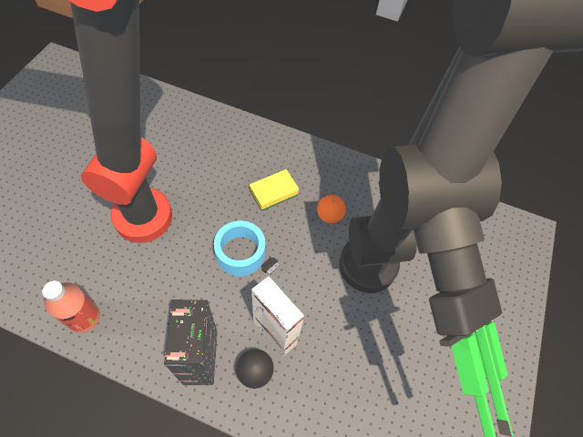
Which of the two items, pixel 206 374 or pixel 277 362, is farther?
pixel 277 362

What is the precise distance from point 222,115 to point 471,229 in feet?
2.603

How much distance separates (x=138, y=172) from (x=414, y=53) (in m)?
1.989

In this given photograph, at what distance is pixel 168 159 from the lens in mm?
1042

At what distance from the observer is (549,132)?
213.9cm

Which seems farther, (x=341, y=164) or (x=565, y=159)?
(x=565, y=159)

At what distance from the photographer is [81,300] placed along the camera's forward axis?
76.7cm

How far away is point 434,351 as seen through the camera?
0.857 meters

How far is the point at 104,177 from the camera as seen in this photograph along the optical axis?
0.740m

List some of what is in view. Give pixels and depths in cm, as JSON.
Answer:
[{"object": "box", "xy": [191, 342], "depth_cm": 66.3}, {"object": "bottle", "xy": [70, 306], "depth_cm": 74.8}, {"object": "sponge", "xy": [273, 189], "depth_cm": 98.5}]

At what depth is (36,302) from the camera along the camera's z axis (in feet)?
2.821

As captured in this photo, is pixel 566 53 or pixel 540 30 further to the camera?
pixel 566 53

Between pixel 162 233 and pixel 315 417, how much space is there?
0.471 metres

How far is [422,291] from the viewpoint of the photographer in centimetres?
91.6

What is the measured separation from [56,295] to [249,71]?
1.739 metres

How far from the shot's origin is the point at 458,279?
0.468 metres

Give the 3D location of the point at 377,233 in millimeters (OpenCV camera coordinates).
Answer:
(144, 25, 749)

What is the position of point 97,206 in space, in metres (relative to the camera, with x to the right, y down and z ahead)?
(-0.421, -0.027, 0.971)
